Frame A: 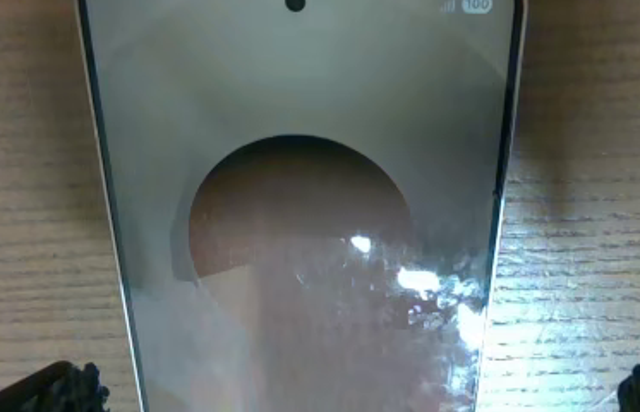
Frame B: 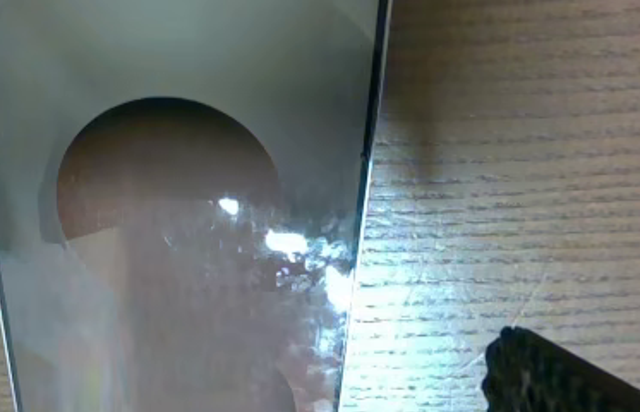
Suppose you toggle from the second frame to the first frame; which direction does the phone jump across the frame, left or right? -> right
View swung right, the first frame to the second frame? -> yes
